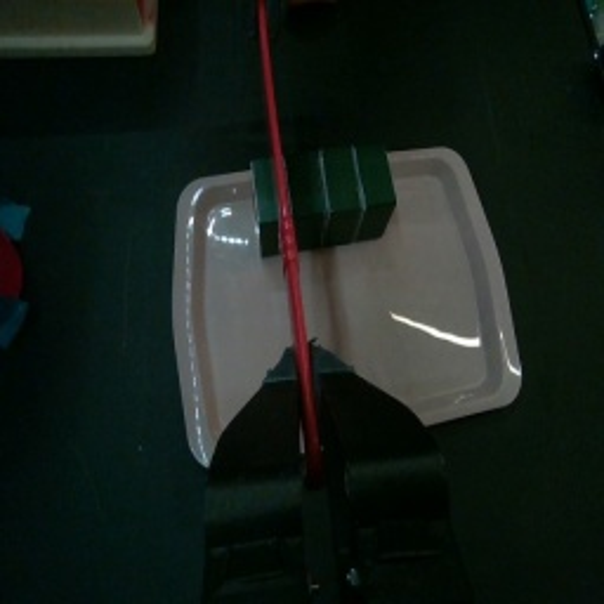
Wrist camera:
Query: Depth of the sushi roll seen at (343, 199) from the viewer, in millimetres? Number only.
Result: 249
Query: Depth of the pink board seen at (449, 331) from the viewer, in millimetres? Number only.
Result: 273
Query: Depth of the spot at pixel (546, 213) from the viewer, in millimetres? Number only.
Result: 304
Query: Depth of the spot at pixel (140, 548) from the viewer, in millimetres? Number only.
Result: 227
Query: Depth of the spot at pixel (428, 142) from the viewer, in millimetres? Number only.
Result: 311
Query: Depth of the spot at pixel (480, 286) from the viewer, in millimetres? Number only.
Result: 280
